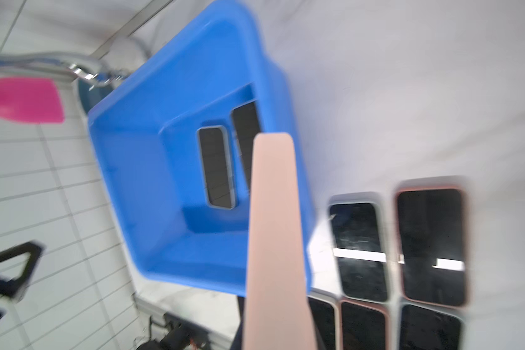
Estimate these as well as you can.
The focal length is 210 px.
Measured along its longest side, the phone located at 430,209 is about 14.5 cm.
